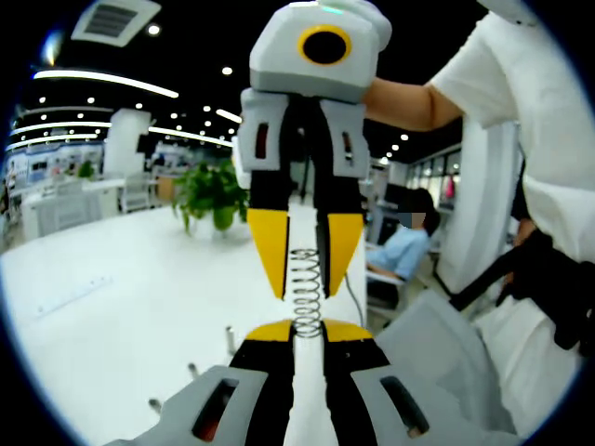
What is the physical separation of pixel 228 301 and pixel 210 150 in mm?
6134

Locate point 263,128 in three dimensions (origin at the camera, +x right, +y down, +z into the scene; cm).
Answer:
(-2.4, -6.1, 10.8)

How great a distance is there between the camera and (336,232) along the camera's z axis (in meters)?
0.105

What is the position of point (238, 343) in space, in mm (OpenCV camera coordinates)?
(-110, 194, 279)

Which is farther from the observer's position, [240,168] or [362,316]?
[362,316]

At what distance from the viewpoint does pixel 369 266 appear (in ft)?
3.546

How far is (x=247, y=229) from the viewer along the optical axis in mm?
892

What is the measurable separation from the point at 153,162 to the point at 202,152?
5.228ft

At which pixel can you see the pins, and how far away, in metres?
[191,369], 0.158 metres

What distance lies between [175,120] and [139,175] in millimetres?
3602

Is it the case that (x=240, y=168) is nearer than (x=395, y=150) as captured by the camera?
Yes

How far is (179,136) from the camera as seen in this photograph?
4.631 m

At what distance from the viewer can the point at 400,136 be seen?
4.407 m

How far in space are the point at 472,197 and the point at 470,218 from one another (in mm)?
271

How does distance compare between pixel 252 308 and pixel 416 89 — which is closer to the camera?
pixel 416 89

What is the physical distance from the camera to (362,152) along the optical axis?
116 millimetres

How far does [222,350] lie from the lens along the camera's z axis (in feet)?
0.833

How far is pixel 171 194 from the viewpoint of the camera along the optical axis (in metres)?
3.447
